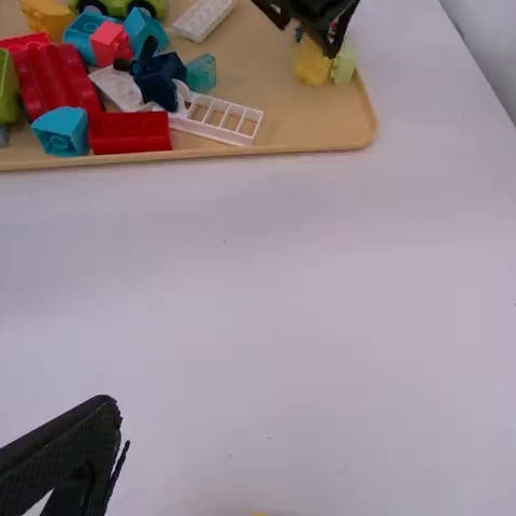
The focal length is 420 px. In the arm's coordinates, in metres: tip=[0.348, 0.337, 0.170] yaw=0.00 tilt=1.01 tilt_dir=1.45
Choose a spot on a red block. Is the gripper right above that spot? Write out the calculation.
Red block: pixel (117, 133)
Spot straight below the gripper: (267, 482)
Offset right in the image ≈ -0.143 m
Offset up in the image ≈ 0.257 m
Image right, in the arm's axes = (cos(yaw), sin(yaw)) = (cos(0.00), sin(0.00)) = (1.000, 0.000)
Image up, in the arm's axes = (-sin(yaw), cos(yaw)) = (0.000, 1.000)
Move = offset right × image right + offset up × image up = -0.143 × (1.000, 0.000) + 0.257 × (0.000, 1.000) = (-0.143, 0.257) m
New position = tip + move = (0.348, 0.337) + (-0.143, 0.257) = (0.205, 0.594) m
Length of the move = √((-0.143)² + 0.257²) = 0.294 m
Lined up (within 0.02 m)? 0.294 ≥ 0.02, so no
